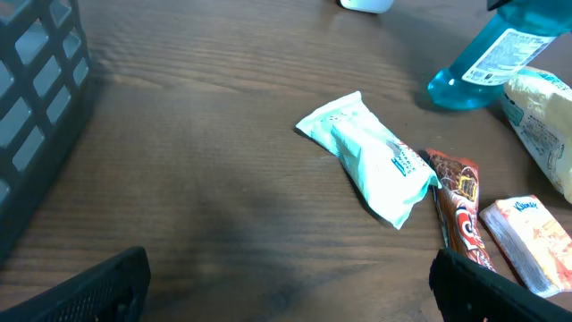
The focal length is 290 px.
Aligning the TCP with the bottle at column 529, row 21 requires a shift to the right.
Seen from the wrist camera, the snack bag at column 391, row 174 is offset from the fingertips by 8.3 cm right.
In the pointing direction, the distance still to close between the jaws and the snack bag at column 391, row 174 is 13.1 cm.
The along-axis distance from the fingertips to the bottle at column 529, row 21 works out to 18.4 cm.
